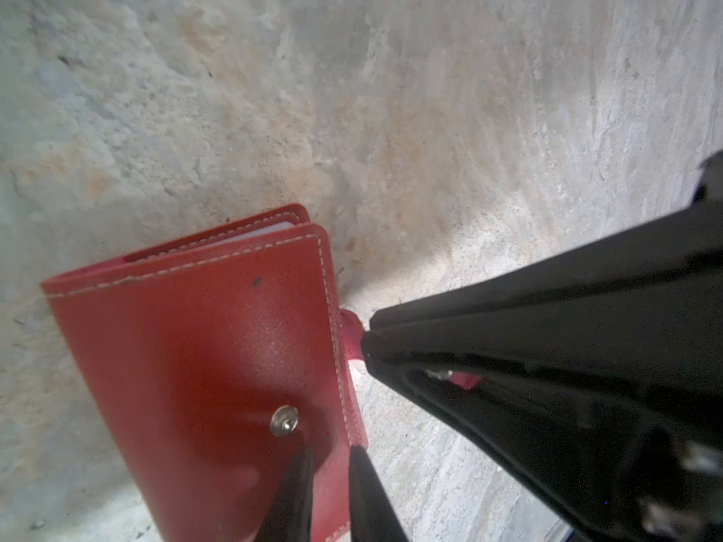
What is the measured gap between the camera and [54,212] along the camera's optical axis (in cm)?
7.3

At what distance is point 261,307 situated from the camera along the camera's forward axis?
0.08 metres

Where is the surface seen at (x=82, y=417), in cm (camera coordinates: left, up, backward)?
(8.2, -4.0, -7.9)

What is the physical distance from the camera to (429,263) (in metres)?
0.15

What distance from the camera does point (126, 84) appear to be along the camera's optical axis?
79mm

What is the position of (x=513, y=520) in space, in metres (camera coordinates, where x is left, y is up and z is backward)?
(-0.104, -0.161, -0.212)

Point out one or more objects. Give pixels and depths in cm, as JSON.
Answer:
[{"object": "red card holder", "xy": [202, 357], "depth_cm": 7.8}, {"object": "metal snap stud", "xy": [284, 420], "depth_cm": 8.8}]

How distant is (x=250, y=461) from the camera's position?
86mm

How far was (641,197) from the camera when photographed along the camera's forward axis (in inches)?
10.03

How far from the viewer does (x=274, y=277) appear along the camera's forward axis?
3.34 inches

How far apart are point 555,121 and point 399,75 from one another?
11.0cm

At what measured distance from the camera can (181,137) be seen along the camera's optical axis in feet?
0.29

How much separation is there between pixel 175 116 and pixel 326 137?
0.163ft

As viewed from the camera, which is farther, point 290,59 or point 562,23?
point 562,23

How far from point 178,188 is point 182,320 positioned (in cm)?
3.9

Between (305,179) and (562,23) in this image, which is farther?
(562,23)

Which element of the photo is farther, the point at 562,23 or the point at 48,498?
the point at 562,23

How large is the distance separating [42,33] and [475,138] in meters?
0.16
